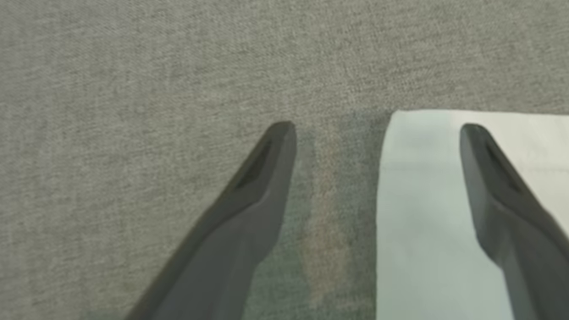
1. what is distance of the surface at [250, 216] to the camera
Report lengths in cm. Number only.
8.2
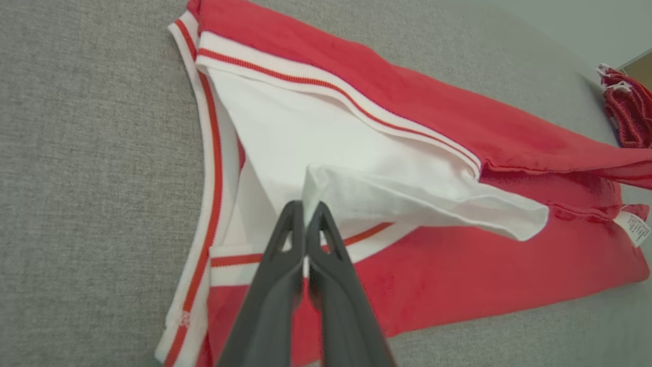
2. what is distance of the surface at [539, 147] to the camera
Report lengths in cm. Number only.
28.3
